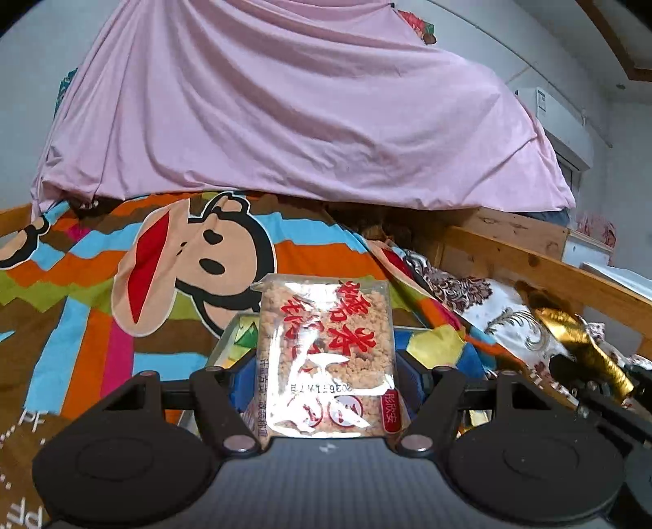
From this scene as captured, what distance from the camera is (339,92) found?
646mm

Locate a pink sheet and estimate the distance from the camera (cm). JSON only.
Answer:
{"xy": [285, 122], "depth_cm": 66.0}

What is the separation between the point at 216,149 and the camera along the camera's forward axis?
2.160 feet

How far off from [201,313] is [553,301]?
1.998ft

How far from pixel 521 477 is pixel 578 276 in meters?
0.561

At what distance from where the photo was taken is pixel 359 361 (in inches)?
5.39

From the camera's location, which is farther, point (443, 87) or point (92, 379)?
point (443, 87)

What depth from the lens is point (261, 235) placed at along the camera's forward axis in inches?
23.00

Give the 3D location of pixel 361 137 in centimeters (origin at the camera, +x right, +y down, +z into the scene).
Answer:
(7.8, -33.9, 64.7)

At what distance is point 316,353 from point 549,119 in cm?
174.4

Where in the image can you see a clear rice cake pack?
(326,358)

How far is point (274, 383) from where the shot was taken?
0.420ft

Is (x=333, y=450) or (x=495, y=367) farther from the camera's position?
(x=495, y=367)

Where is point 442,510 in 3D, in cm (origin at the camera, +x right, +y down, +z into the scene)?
(2.0, 4.0, 3.9)

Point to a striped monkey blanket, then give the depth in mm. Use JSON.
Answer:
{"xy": [122, 285], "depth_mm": 388}

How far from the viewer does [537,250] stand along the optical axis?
1.747 ft

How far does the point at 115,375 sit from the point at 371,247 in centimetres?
54.9

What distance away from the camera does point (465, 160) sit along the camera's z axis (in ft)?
2.231

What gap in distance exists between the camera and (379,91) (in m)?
0.644
